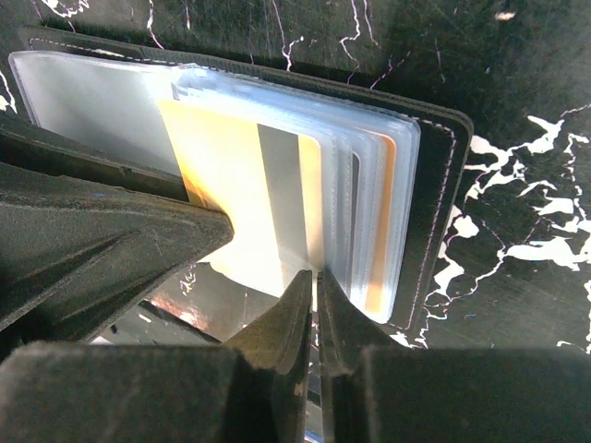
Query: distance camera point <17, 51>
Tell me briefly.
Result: It's roughly 16.6 cm from the lens.
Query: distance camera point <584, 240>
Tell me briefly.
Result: It's roughly 10.3 cm from the lens.
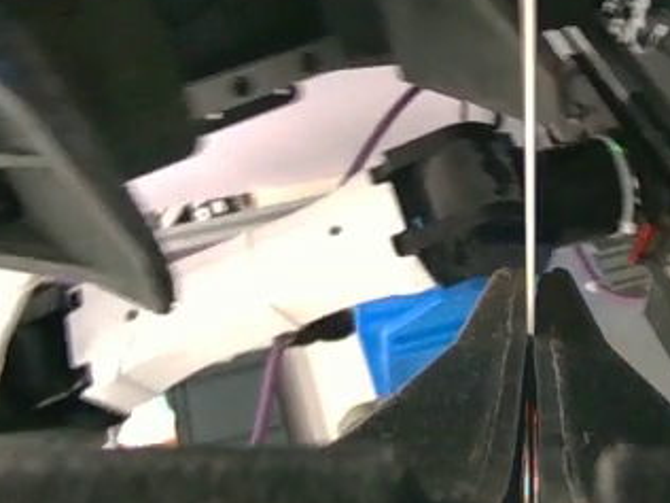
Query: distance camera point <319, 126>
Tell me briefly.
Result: It's roughly 85.5 cm from the lens.
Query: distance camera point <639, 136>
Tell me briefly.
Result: It's roughly 52.5 cm from the lens.
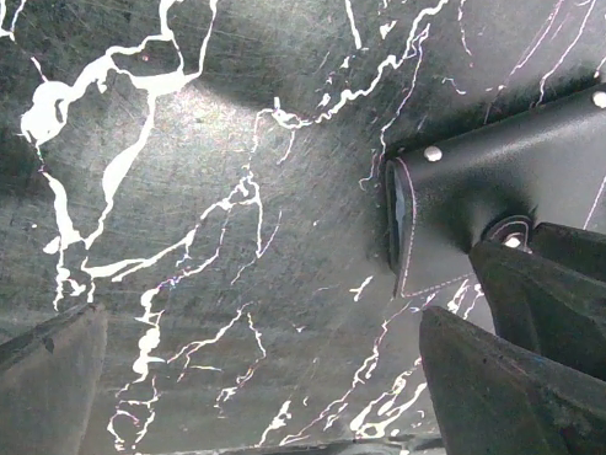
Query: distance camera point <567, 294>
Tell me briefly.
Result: It's roughly 17.8 cm from the lens.
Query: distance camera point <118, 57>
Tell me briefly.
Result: It's roughly 14.9 cm from the lens.
